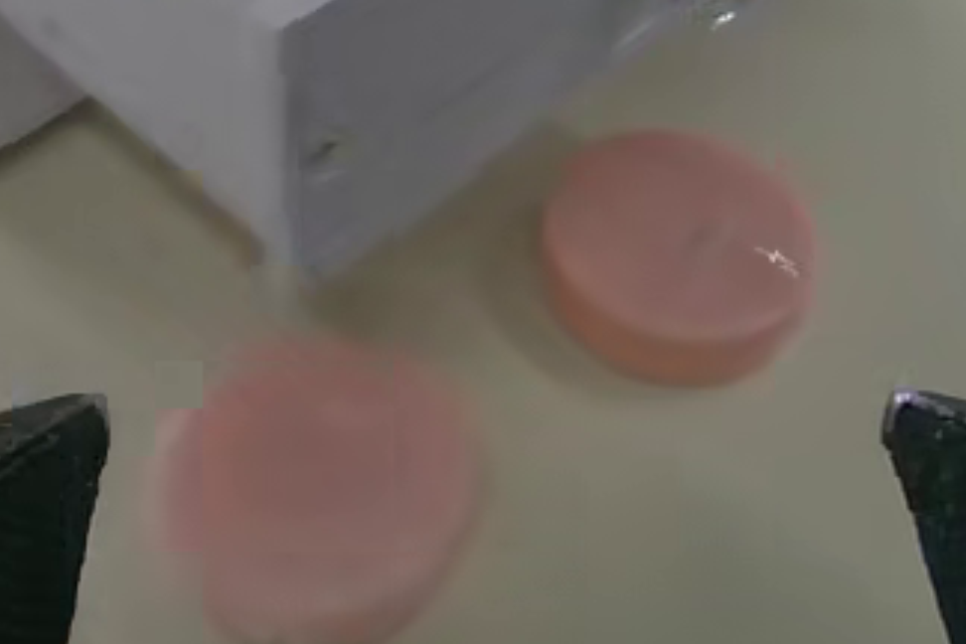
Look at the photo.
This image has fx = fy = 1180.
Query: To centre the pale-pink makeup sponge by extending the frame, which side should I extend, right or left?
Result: right
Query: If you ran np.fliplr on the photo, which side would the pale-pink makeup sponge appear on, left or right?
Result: left
